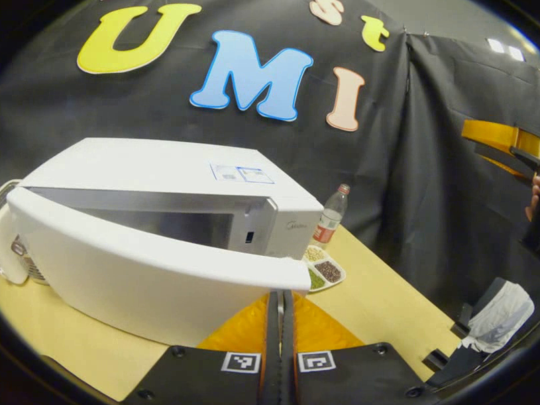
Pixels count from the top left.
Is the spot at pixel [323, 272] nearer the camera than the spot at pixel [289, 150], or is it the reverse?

the spot at pixel [323, 272]

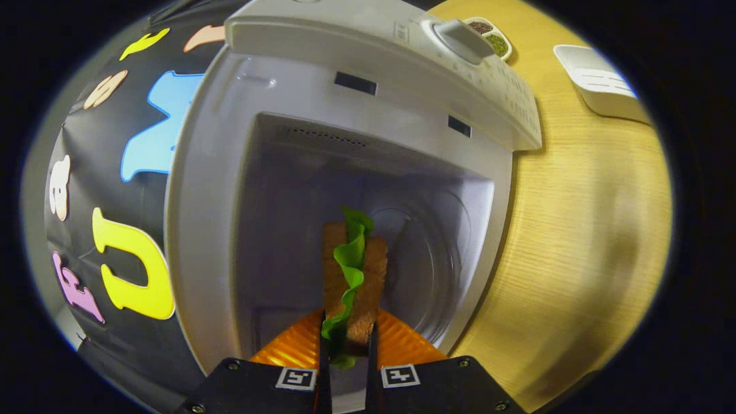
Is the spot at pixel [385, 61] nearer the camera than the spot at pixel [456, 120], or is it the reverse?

the spot at pixel [385, 61]

